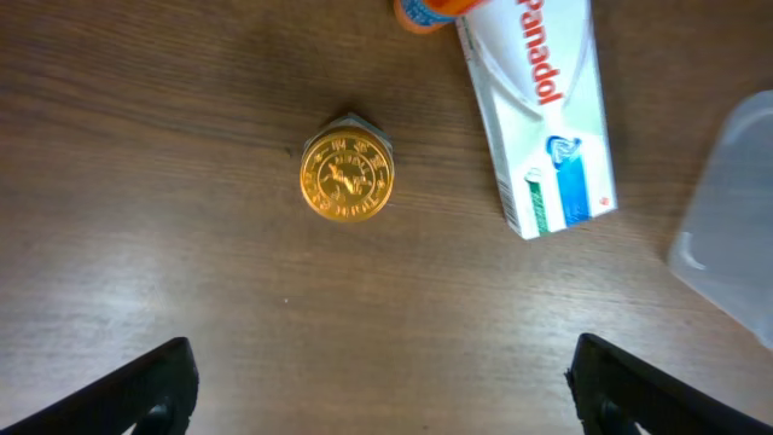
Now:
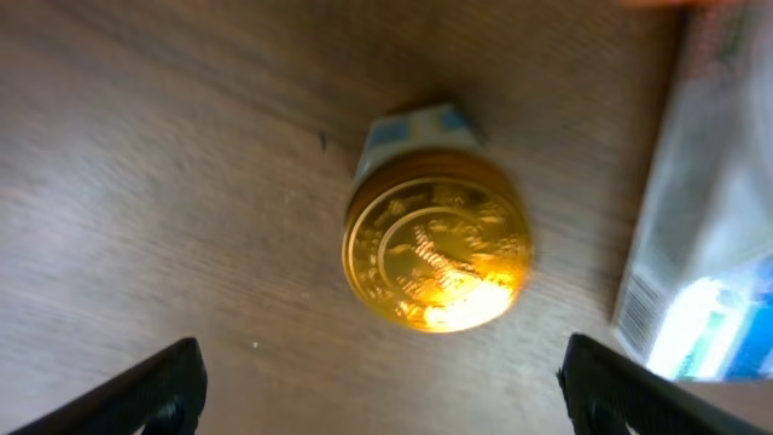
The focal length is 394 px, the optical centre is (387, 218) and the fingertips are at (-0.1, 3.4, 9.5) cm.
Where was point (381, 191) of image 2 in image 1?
[309, 152]
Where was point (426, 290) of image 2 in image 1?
[345, 197]
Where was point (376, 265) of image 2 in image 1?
[318, 190]
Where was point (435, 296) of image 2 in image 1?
[351, 199]
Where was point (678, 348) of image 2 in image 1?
[529, 215]
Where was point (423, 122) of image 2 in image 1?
[333, 123]
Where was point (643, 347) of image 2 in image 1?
[517, 222]
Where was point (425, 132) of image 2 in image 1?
[331, 124]
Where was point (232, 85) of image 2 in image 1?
[230, 135]
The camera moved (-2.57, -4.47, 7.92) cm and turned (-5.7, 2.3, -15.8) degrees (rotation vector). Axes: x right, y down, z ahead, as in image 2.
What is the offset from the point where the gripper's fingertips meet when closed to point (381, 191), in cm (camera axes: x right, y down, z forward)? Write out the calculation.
Same point in image 1: (309, 152)
Lens distortion: small
With the camera's turn undone = (309, 152) rotated by (5.7, -2.3, 15.8) degrees = (318, 89)
Disparity in y = 89 - 191 = -102 px
Pixels from centre = 89 - 218 = -129 px
Depth = (focal length · move down - pixels from centre · move ahead) / disparity = (394 · (-4.47) - (-129) · 7.92) / (-102) = (-1761.18 - (-1021.68)) / (-102) = -739.5 / (-102) = 7.2 cm
Right of the camera = (x - centre x) · depth / focal length = (381 - 387) · 7.2 / 394 = -0.1 cm
Down from the camera = (y - centre y) · depth / focal length = (191 - 218) · 7.2 / 394 = -0.5 cm
From the fingertips = (right, down, depth) - fingertips = (-0.1, -0.5, 7.2) - (-0.1, 3.4, 9.5) = (0.0, -3.9, -2.3) cm
Is that point where the fingertips would close? no
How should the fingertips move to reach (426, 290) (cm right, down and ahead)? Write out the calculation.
Same point in image 1: (345, 197)
Lens distortion: small
With the camera's turn undone = (345, 197) rotated by (5.7, -2.3, 15.8) degrees = (341, 145)
Disparity in y = 145 - 290 = -145 px
Pixels from centre = 145 - 218 = -73 px
Depth = (focal length · move down - pixels from centre · move ahead) / disparity = (394 · (-4.47) - (-73) · 7.92) / (-145) = (-1761.18 - (-578.16)) / (-145) = -1183.02 / (-145) = 8.2 cm
Right of the camera = (x - centre x) · depth / focal length = (426 - 387) · 8.2 / 394 = 0.8 cm
Down from the camera = (y - centre y) · depth / focal length = (290 - 218) · 8.2 / 394 = 1.5 cm
From the fingertips = (right, down, depth) - fingertips = (0.8, 1.5, 8.2) - (-0.1, 3.4, 9.5) = (0.9, -1.9, -1.3) cm
Is that point where the fingertips would close? no
